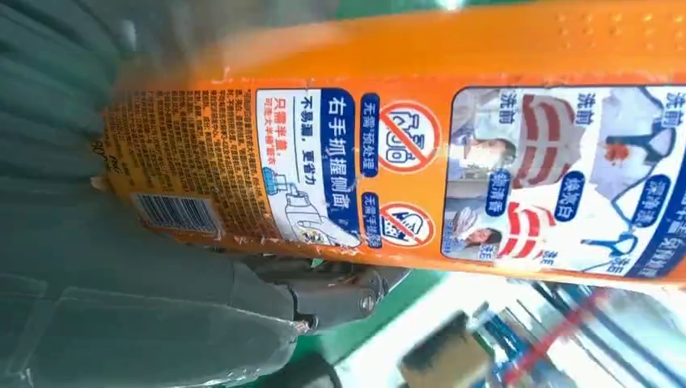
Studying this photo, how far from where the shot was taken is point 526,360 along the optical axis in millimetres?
2027

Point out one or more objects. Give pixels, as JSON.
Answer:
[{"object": "glossy label", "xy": [453, 173]}]
